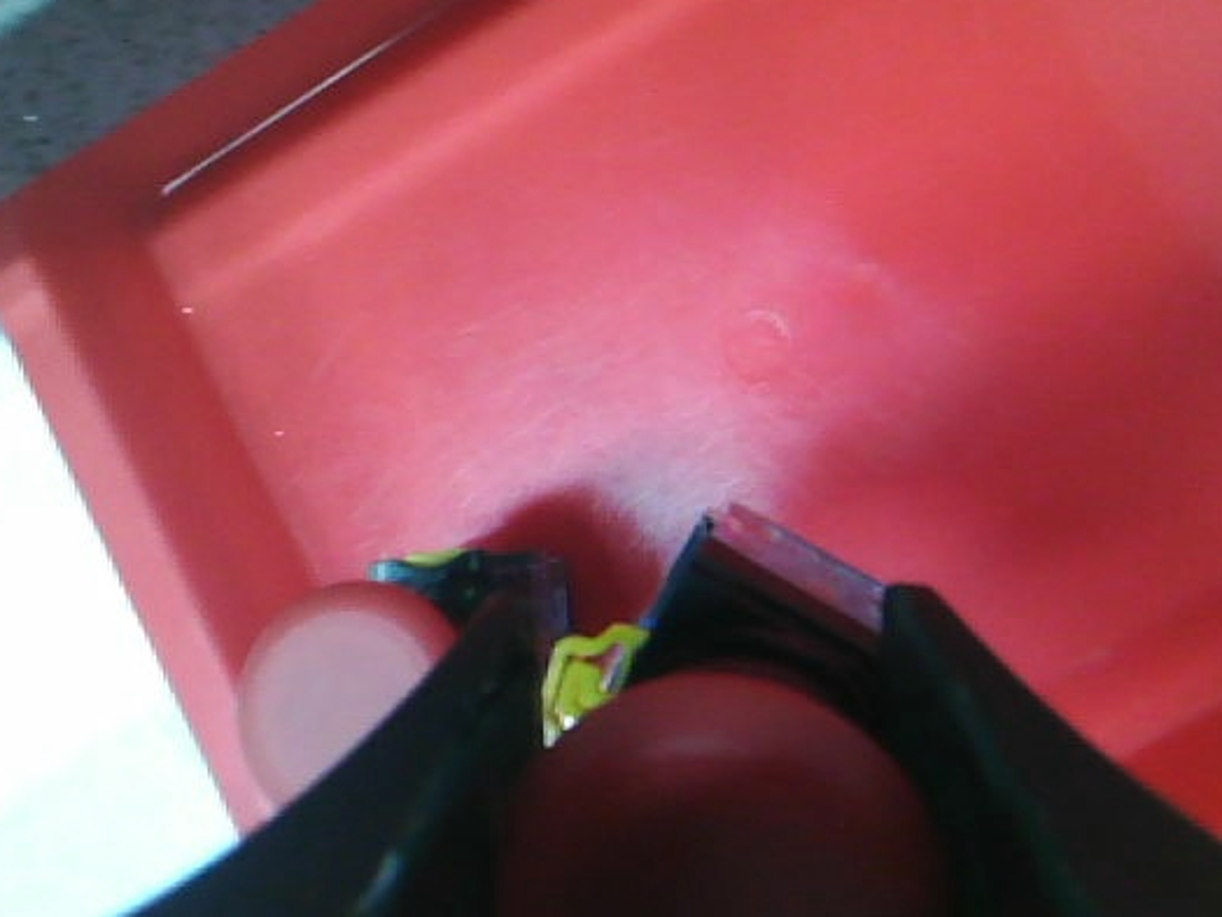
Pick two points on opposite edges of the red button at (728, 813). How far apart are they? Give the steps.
Real size ≈ 3.2 cm
Endpoints: (516, 813), (922, 813)
Apparent size = 922 - 516 = 406 px
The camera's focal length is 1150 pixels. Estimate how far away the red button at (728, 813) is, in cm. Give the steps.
Depth = focal length × real size / apparent size = 1150 × 3.2 / 406 = 9.1 cm
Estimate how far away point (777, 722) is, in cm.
9.2
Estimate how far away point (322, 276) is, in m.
0.266
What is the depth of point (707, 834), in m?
0.089
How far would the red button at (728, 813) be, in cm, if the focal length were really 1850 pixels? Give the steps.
Depth = focal length × real size / apparent size = 1850 × 3.2 / 406 = 14.6 cm
